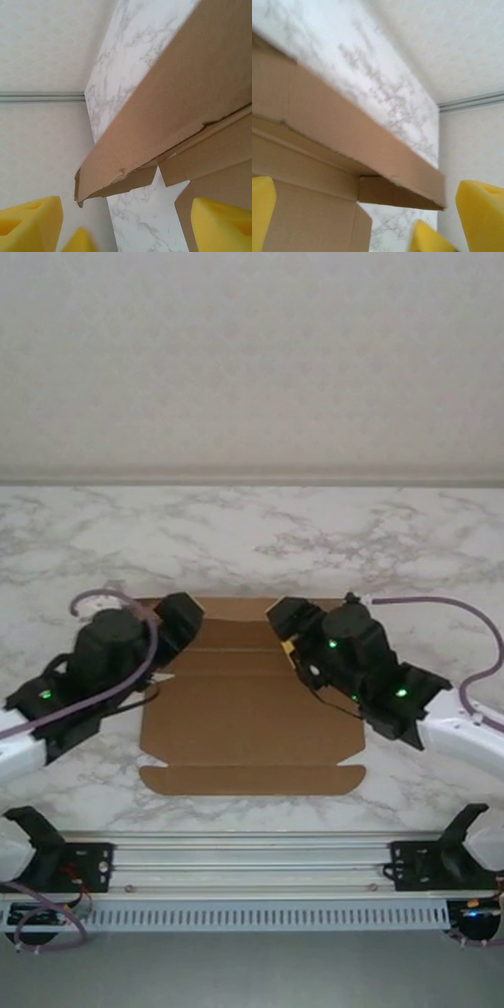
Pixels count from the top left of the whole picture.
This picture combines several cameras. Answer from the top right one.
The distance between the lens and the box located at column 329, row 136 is 130 millimeters.
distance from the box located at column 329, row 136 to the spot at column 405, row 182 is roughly 107 millimeters
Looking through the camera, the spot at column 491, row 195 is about 77 millimeters away.
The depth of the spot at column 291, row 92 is 112 millimeters.
